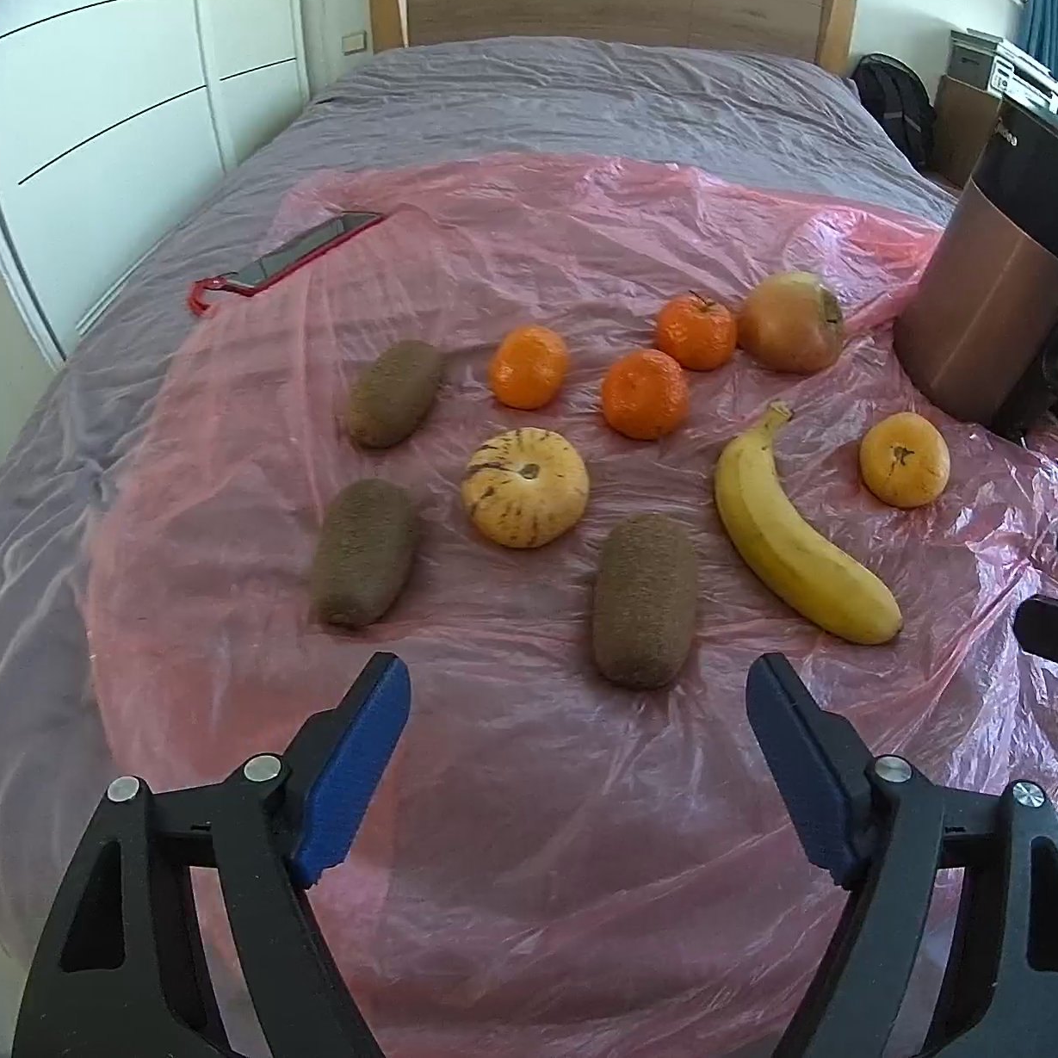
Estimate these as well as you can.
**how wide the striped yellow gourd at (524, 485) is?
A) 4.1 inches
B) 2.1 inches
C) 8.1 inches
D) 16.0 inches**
B

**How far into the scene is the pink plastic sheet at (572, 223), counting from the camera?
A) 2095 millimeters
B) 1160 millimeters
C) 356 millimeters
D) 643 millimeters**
C

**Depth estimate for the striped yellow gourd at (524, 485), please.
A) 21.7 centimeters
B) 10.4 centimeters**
A

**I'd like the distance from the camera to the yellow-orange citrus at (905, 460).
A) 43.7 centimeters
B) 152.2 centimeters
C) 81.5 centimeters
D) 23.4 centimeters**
D

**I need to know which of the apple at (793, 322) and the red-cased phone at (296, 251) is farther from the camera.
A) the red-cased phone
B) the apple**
A

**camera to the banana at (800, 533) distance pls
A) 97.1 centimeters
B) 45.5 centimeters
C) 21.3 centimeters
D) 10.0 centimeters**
C

